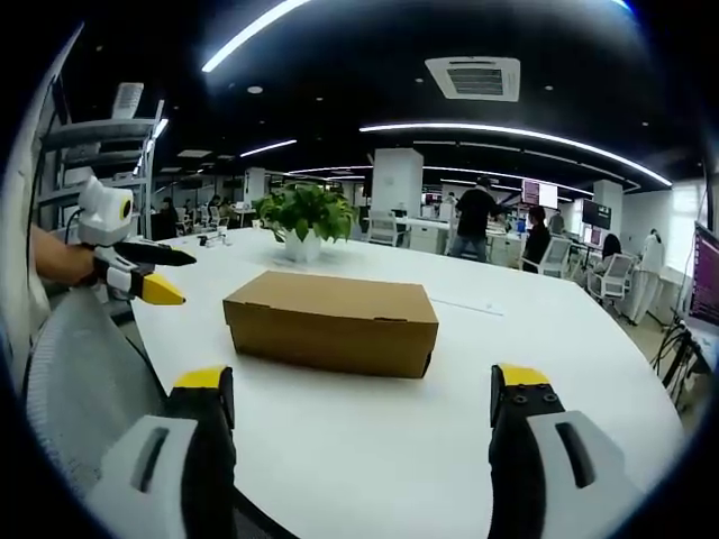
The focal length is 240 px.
Pixel (x=392, y=160) sits 539 cm from the camera.
From where the picture was taken, pixel (x=308, y=435) is about 20 cm away.
The camera is separated from pixel (x=394, y=163) by 538 cm.
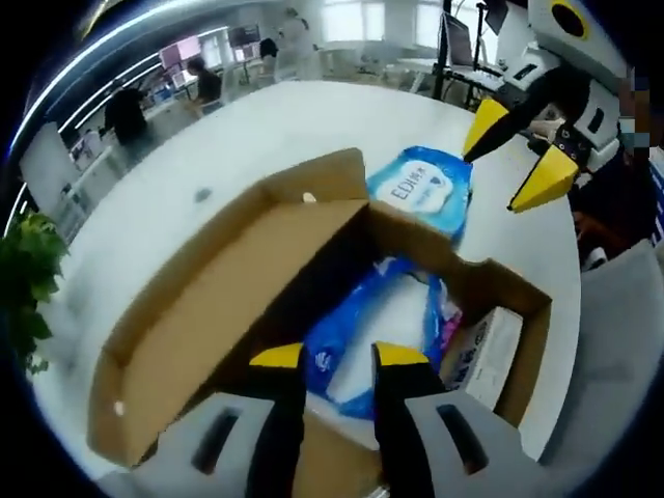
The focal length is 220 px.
Pixel (x=416, y=354) sits 9 cm from the camera.
From where the picture was taken, pixel (x=294, y=167) is about 20 cm away.
The camera is separated from pixel (x=384, y=190) by 23 cm.
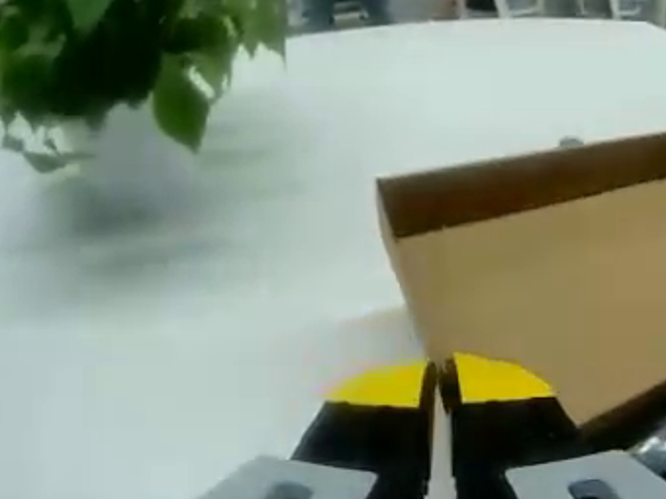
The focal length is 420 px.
Pixel (x=157, y=267) sits 36 cm from the camera.
From where the picture was taken, pixel (x=275, y=30) is about 39 cm away.
The camera is separated from pixel (x=161, y=292) by 33 cm.
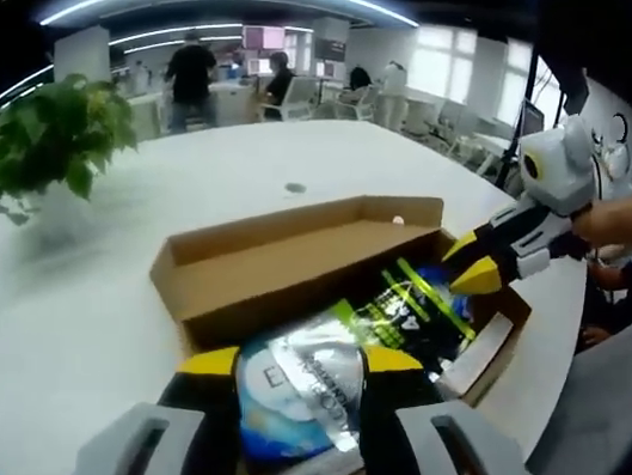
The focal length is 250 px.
Pixel (x=439, y=55) sits 364 cm from the camera.
From where the picture was taken, pixel (x=431, y=136) is about 426 cm away.
The camera is separated from pixel (x=213, y=239) by 30 cm.
